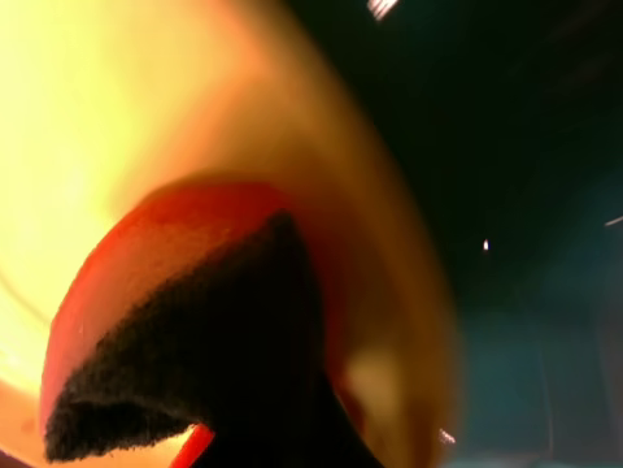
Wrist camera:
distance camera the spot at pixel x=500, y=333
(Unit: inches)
3.5 inches
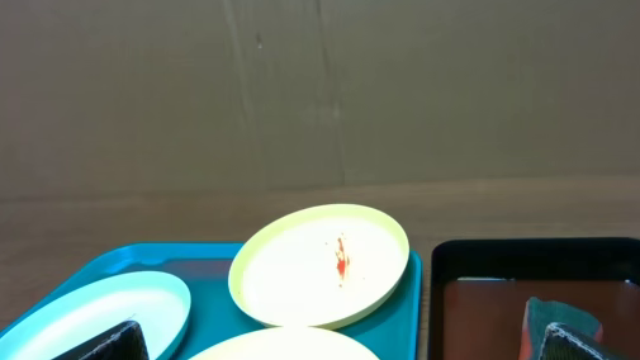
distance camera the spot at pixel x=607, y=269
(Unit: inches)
13.8 inches
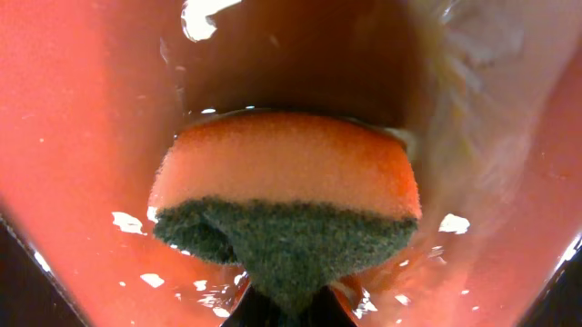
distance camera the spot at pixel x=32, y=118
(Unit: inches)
2.7 inches
